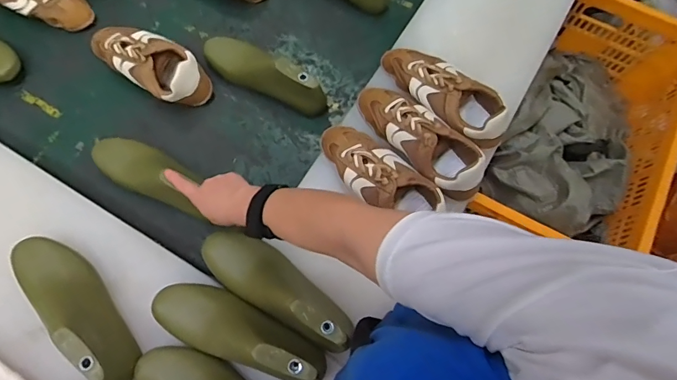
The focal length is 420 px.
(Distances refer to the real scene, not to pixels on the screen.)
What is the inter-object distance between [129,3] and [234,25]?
0.22 m

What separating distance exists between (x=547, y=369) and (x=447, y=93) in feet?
1.66

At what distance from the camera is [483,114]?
0.70 metres

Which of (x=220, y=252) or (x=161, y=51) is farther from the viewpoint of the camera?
(x=161, y=51)

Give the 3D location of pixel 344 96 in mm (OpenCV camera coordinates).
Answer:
(12, -173, 766)

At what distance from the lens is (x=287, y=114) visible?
2.456 ft

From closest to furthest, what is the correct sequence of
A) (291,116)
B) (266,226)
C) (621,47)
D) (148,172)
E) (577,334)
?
1. (577,334)
2. (266,226)
3. (148,172)
4. (291,116)
5. (621,47)

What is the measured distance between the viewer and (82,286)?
1.875 feet

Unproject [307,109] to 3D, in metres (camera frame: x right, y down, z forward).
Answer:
(-0.053, -0.139, 0.721)

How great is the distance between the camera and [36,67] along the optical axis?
76.5 cm

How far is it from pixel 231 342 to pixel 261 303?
64 millimetres

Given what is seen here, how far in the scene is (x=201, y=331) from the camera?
1.785 ft

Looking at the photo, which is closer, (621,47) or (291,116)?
(291,116)

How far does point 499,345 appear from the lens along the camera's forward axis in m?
0.24

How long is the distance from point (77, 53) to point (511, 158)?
0.86 m

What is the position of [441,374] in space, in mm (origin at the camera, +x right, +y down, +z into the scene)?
(60, 108, 245)

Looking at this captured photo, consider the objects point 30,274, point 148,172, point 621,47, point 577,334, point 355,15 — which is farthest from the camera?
point 621,47

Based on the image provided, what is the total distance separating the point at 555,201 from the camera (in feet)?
2.67

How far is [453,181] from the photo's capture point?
1.981ft

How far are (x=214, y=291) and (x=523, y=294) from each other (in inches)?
17.49

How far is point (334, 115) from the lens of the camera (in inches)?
29.48

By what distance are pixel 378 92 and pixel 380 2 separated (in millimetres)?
234

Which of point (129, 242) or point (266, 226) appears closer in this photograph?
point (266, 226)
